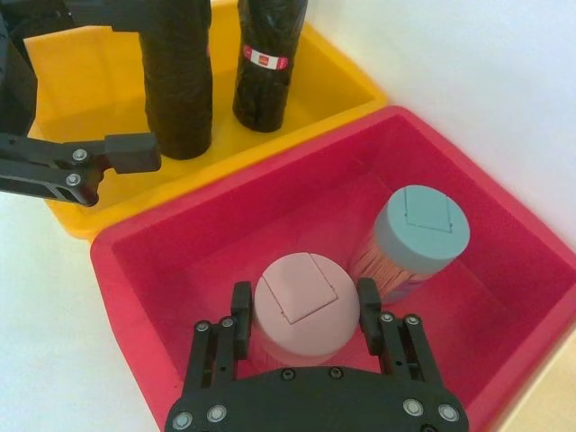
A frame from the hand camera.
Query: Give me the depth of the spot at x=44, y=135.
Result: About 28 cm
Query: If I drew a straight line from the spot at x=44, y=135 to the blue-lidded jar at x=422, y=236, how long would it be?
Result: About 29 cm
Query: Find which of the spot at x=460, y=15 and the pink-lidded jar at x=301, y=315 lies farther from the camera.
Result: The spot at x=460, y=15
Query: camera to the blue-lidded jar at x=422, y=236 distance pls
Result: About 19 cm
Query: From the camera, how far is the spot at x=510, y=216?
Result: About 23 cm
Query: Report the depth value at the spot at x=477, y=338.
Result: About 24 cm
